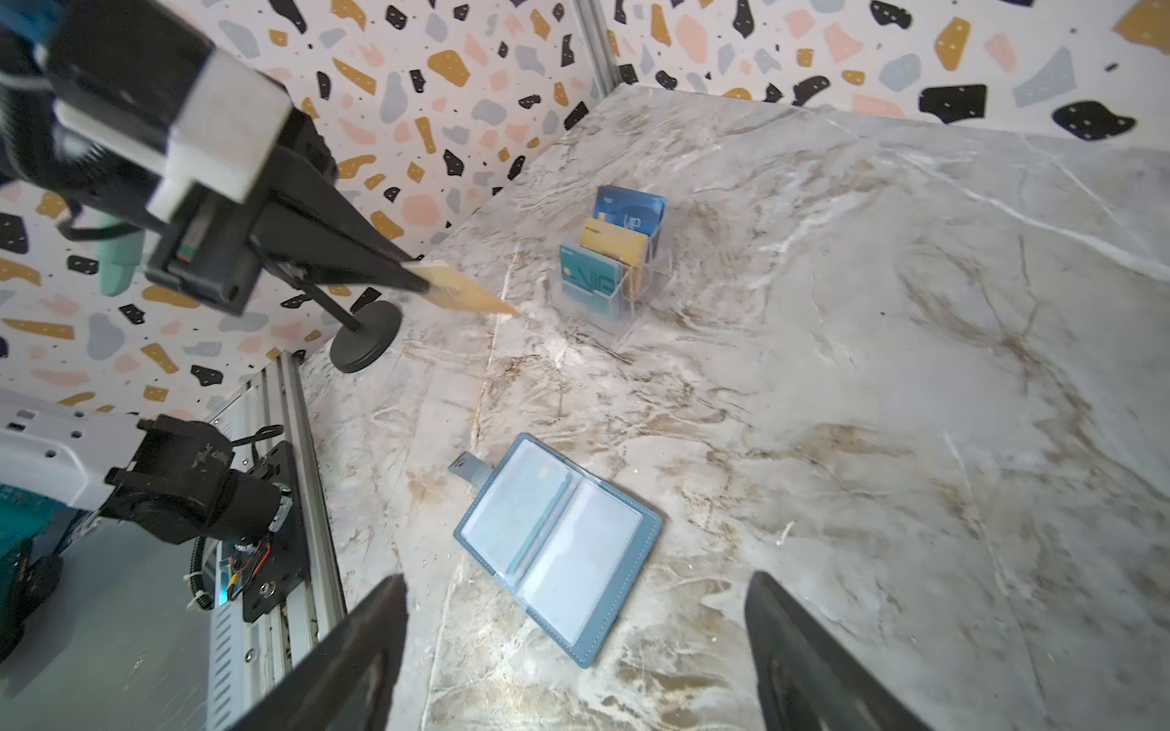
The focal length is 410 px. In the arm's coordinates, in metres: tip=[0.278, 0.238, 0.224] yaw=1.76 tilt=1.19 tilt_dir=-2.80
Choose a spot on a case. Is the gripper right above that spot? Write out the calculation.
Case: pixel (558, 534)
Spot straight below the gripper: (704, 681)
Error right in the picture ≈ -0.092 m
Error up in the picture ≈ 0.087 m
Picture right, in the arm's axes = (cos(yaw), sin(yaw)) = (cos(1.76), sin(1.76)) = (-0.188, 0.982)
Picture up, in the arm's axes = (-sin(yaw), cos(yaw)) = (-0.982, -0.188)
Move = error right × picture right + error up × picture up = -0.092 × (-0.188, 0.982) + 0.087 × (-0.982, -0.188) = (-0.068, -0.107) m
New position = tip + move = (0.278, 0.238) + (-0.068, -0.107) = (0.210, 0.131) m
Length of the move = √((-0.068)² + (-0.107)²) = 0.127 m
Lined up (within 0.02 m)? 0.127 ≥ 0.02, so no
